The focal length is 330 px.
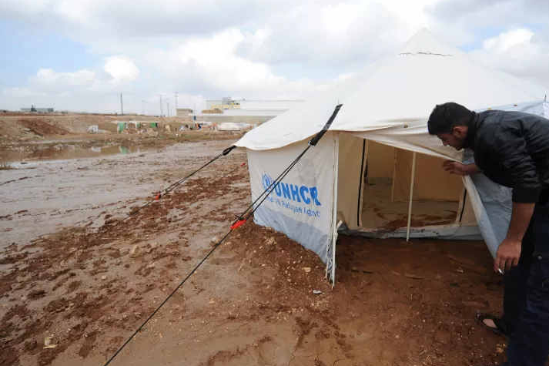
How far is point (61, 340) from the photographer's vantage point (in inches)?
131

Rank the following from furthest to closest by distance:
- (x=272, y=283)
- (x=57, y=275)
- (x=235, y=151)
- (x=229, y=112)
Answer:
(x=229, y=112) > (x=235, y=151) > (x=57, y=275) > (x=272, y=283)

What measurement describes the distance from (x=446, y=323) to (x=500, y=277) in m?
1.30

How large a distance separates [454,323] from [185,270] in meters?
3.26

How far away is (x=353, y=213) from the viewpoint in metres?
5.04

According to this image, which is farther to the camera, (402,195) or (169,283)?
(402,195)

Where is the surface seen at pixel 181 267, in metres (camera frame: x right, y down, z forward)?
(-1.26, 1.18, 4.57)

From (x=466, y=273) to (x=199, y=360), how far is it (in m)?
3.17

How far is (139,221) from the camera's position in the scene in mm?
6854

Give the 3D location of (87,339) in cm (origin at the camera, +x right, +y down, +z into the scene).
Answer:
(-182, 154, 329)

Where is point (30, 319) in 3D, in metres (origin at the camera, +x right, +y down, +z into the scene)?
(-2.66, 1.50, 3.74)

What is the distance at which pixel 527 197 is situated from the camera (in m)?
1.89

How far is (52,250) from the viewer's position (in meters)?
5.64

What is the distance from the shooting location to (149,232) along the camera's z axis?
616 cm

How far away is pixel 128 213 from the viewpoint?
754cm

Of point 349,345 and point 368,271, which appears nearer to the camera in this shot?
point 349,345

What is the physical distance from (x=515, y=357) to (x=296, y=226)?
2841 mm

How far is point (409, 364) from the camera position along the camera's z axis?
99.4 inches

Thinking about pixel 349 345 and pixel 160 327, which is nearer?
pixel 349 345

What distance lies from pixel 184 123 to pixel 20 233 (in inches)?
2033

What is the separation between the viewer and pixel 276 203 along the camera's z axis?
16.3 ft

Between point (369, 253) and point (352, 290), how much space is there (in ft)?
3.23

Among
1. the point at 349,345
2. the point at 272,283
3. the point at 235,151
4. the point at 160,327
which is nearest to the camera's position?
the point at 349,345
